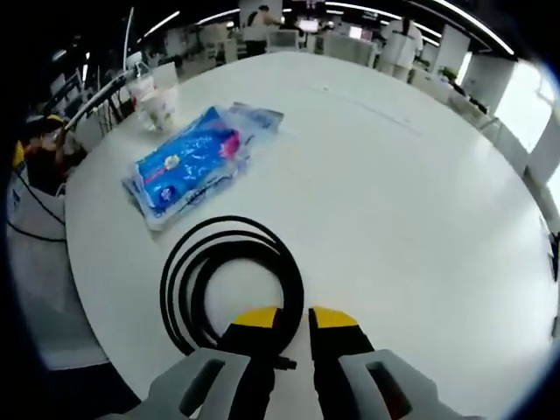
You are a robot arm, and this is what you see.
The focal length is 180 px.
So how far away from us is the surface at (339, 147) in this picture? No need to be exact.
The camera is 9 inches from the surface at (339, 147).
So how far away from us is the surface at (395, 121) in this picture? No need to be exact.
The camera is 12 inches from the surface at (395, 121).
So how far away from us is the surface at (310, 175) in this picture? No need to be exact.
The camera is 8 inches from the surface at (310, 175).
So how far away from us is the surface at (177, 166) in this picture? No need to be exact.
The camera is 7 inches from the surface at (177, 166).
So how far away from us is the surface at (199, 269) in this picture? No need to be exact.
The camera is 5 inches from the surface at (199, 269).
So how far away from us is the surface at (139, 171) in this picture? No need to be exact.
The camera is 6 inches from the surface at (139, 171).
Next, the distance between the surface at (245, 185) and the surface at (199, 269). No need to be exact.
They're about 4 inches apart.
